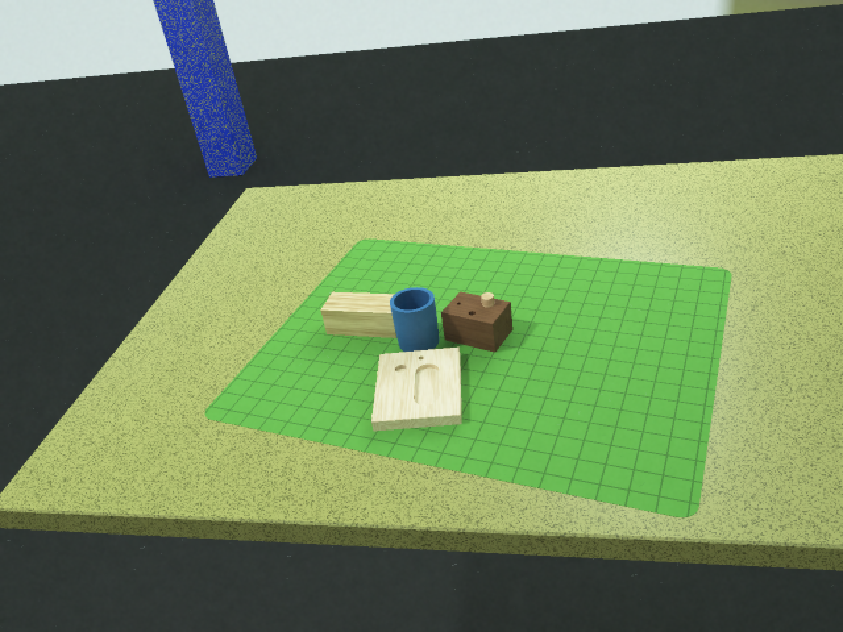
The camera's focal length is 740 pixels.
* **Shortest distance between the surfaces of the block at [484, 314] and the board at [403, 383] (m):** 0.019
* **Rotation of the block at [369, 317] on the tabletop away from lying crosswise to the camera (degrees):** 15
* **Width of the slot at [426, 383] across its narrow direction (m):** 0.025
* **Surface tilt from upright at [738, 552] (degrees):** 0
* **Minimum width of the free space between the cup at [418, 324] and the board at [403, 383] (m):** 0.009
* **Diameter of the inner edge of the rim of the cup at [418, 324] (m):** 0.040
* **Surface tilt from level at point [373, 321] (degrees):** 90
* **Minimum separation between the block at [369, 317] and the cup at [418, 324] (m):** 0.005
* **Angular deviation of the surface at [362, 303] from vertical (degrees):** 90
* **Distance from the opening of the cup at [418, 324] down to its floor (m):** 0.055
